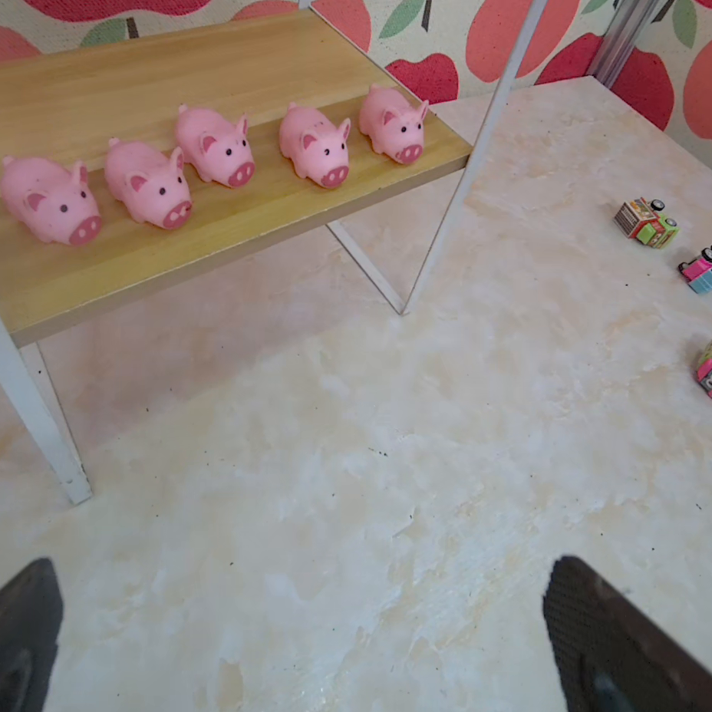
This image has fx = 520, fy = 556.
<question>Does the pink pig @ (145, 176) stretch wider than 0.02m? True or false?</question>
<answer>True.</answer>
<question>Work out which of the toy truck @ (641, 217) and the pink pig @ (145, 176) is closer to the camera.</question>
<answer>The pink pig.</answer>
